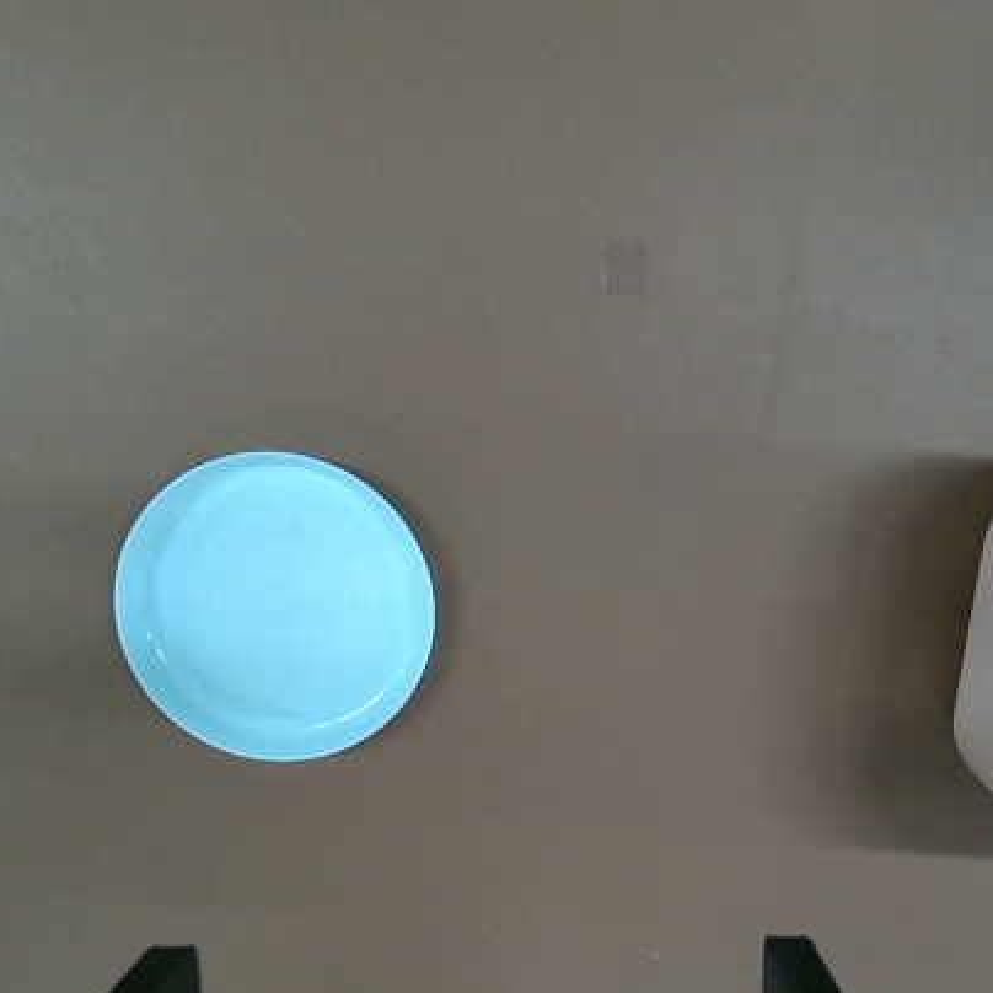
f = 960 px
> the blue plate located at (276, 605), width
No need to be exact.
0.19 metres
